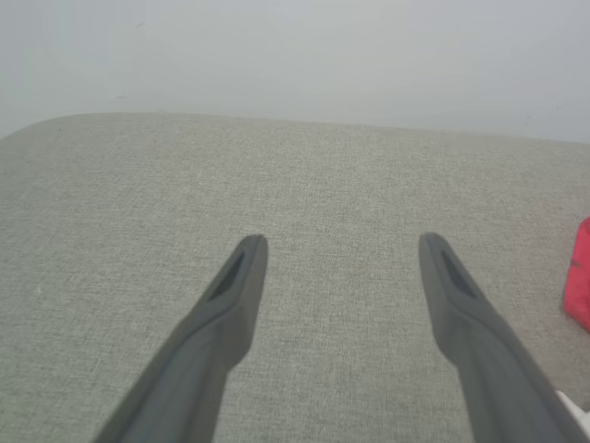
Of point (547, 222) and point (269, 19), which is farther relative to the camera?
point (269, 19)

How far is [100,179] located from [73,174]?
28 millimetres

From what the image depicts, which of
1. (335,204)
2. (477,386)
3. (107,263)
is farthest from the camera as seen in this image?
(335,204)

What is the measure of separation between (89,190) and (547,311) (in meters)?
0.336

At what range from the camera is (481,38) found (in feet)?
1.602

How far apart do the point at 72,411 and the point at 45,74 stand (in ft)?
2.081

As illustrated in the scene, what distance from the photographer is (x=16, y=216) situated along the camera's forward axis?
0.304 meters

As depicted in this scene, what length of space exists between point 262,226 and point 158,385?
20.7 cm

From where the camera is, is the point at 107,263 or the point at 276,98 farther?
the point at 276,98

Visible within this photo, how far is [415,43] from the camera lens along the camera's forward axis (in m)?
0.511

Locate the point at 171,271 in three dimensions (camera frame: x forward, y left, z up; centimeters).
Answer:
(24.7, 7.4, -3.0)

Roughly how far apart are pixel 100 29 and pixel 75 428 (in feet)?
1.897

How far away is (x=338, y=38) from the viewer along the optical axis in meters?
0.527

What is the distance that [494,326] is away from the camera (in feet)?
0.225

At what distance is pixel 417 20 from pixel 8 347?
1.750 ft

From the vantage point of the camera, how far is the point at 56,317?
0.229 meters

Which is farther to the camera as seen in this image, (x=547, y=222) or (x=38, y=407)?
(x=547, y=222)

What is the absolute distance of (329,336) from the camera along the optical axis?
0.663 ft

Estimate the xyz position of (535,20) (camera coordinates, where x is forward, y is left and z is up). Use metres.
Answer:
(0.460, -0.317, 0.270)

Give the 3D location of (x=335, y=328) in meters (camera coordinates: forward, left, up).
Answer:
(0.205, -0.022, -0.057)

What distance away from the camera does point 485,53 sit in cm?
49.8

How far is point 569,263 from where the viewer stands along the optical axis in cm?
22.6

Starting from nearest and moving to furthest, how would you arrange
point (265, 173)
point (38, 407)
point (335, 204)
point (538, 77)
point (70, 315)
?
point (38, 407) → point (70, 315) → point (335, 204) → point (265, 173) → point (538, 77)
